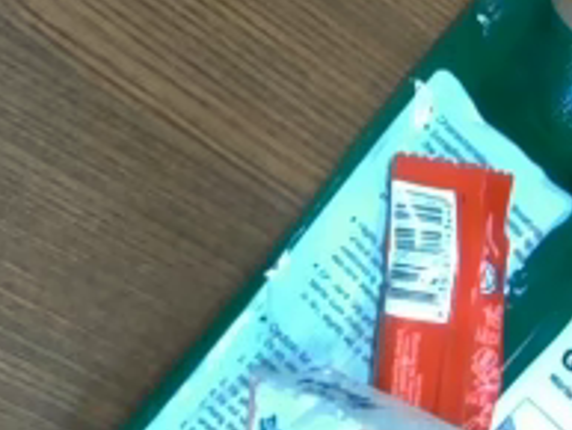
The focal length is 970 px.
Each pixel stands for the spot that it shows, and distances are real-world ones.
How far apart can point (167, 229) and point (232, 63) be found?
45mm

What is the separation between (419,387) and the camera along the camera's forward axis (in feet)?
0.802

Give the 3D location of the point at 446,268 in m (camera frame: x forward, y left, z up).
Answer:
(0.244, -0.036, -0.012)

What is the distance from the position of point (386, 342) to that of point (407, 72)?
2.78 inches

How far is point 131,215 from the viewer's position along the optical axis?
236mm

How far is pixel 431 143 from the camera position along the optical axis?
259 mm

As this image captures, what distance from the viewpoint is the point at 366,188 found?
24.8cm

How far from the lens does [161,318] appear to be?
242mm

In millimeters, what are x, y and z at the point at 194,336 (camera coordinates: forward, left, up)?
(246, 24, -30)

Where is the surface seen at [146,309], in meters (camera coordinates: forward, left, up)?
(0.240, 0.035, -0.024)

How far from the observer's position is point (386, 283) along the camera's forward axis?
0.802 feet

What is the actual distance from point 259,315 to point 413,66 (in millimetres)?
78

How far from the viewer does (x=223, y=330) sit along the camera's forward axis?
0.783 ft

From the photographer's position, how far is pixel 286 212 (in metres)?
0.252

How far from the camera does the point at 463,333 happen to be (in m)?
0.245

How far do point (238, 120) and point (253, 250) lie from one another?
3.3 centimetres

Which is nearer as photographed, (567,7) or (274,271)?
(274,271)

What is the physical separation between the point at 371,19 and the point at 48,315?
0.113m

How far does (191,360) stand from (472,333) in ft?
0.220

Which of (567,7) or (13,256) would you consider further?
(567,7)
